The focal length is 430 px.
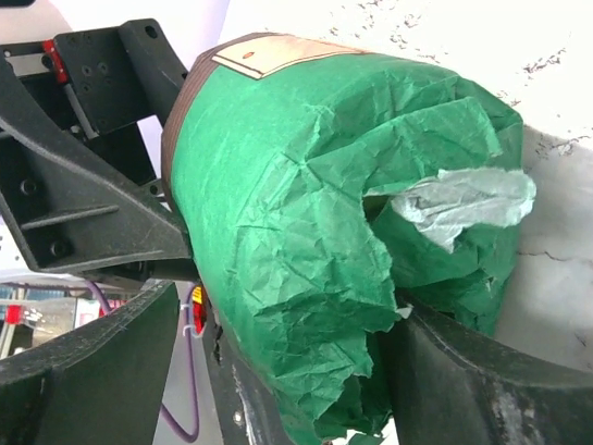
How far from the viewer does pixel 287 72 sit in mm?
108

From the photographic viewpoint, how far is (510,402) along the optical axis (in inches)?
2.23

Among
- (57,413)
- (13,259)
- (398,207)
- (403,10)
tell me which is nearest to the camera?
(57,413)

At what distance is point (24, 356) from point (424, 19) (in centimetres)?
20.9

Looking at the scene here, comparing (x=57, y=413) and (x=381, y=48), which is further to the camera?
(x=381, y=48)

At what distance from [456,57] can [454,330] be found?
134mm

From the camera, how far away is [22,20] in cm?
20.4

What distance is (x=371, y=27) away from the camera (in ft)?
0.810

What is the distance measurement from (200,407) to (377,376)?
1.223ft

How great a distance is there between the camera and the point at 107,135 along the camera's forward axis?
231 mm

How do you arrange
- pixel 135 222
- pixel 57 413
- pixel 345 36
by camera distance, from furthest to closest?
pixel 345 36, pixel 135 222, pixel 57 413

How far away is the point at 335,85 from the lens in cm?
9.2

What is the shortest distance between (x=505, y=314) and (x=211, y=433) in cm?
34.2

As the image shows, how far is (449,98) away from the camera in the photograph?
0.096 m

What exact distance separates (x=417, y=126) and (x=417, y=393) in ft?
0.199

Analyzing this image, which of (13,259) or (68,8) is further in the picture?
(68,8)

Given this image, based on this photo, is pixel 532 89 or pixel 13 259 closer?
pixel 532 89

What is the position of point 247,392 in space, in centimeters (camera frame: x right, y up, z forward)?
(-3.9, -13.5, 33.6)

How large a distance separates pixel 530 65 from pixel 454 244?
90 mm

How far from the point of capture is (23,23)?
0.205 meters

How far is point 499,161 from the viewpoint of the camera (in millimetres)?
103

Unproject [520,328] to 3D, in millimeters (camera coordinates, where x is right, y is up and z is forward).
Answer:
(74, -35, 141)

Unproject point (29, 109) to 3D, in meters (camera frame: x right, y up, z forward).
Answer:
(-0.110, 0.047, 0.174)
